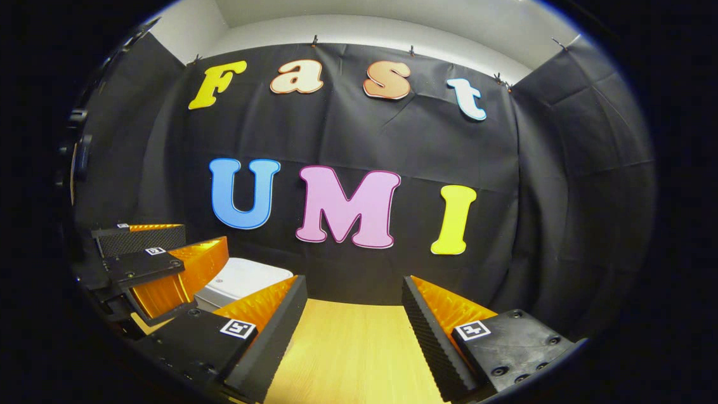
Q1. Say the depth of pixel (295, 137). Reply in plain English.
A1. Depth: 68.1 centimeters.

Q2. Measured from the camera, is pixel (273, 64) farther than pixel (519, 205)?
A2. no

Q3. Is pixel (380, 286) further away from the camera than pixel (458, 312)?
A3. yes

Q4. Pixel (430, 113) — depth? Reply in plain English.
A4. I'd say 72.2 centimeters.

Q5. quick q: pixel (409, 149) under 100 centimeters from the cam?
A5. yes

